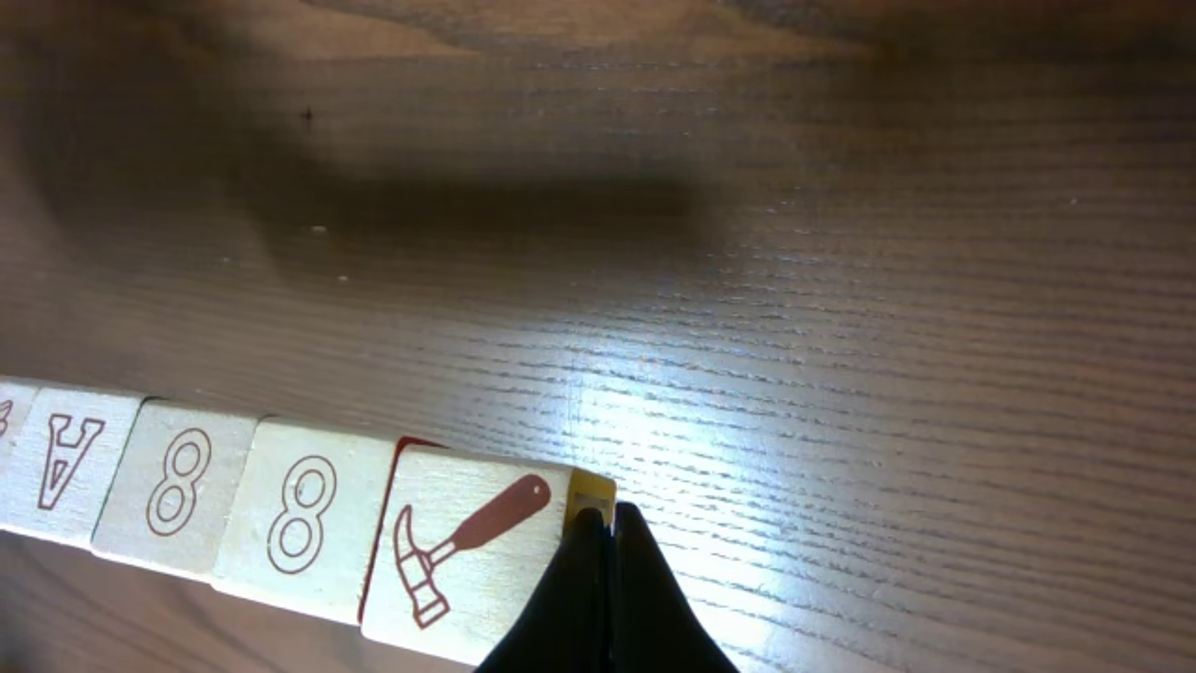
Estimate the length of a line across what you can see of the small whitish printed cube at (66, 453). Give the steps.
Real size ≈ 2.9 cm
Edge pixels: (37, 535), (89, 391)
Size in the image = √((89 - 37)² + (535 - 391)²) = 153 px
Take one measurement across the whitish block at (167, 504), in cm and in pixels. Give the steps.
Real size ≈ 2.9 cm
Edge pixels: (149, 566), (197, 409)
Size in the image = √((197 - 149)² + (566 - 409)²) = 164 px
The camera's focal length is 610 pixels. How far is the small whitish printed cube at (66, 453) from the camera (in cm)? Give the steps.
Distance = focal length · real size / size in the image = 610 · 2.9 / 153 = 11.6 cm
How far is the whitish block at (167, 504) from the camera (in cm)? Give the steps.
Distance = focal length · real size / size in the image = 610 · 2.9 / 164 = 10.8 cm
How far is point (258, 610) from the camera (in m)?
0.26
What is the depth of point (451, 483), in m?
0.10
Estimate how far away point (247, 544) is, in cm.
10.6
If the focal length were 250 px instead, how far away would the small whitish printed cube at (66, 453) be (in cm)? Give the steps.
Distance = focal length · real size / size in the image = 250 · 2.9 / 153 = 4.7 cm
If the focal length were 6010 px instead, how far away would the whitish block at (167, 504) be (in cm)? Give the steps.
Distance = focal length · real size / size in the image = 6010 · 2.9 / 164 = 106.3 cm
